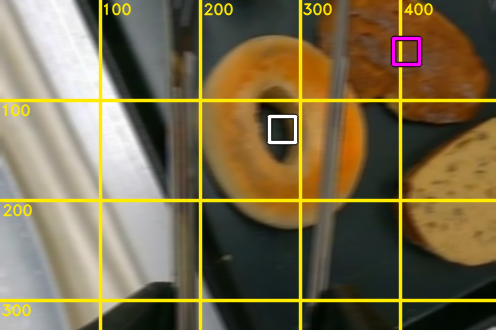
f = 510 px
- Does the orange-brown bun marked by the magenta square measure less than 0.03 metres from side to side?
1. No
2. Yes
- 1.
